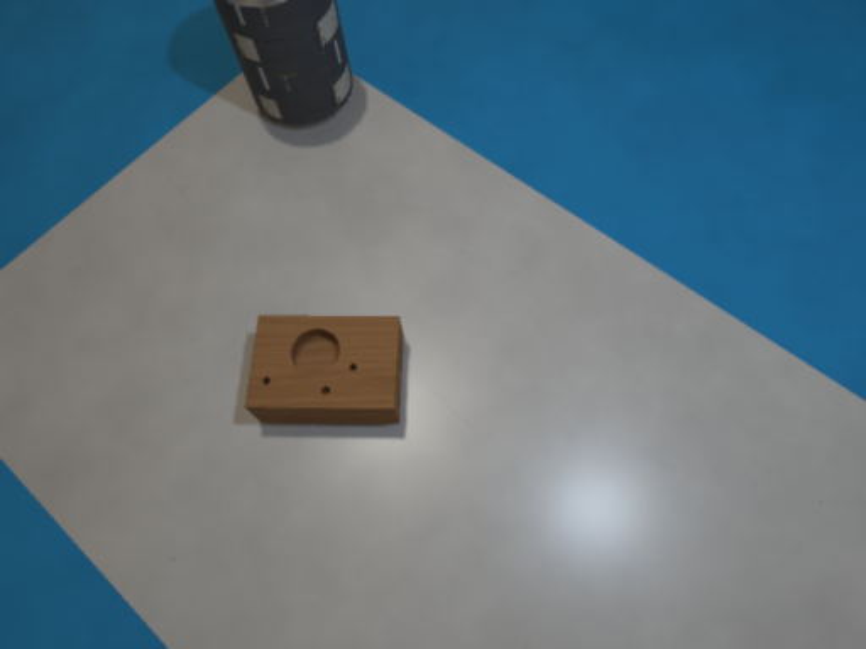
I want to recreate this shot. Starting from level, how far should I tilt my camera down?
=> around 66 degrees
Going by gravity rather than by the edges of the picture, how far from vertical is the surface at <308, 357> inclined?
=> around 90 degrees
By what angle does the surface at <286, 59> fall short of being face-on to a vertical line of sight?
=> around 90 degrees
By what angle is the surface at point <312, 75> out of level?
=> around 90 degrees
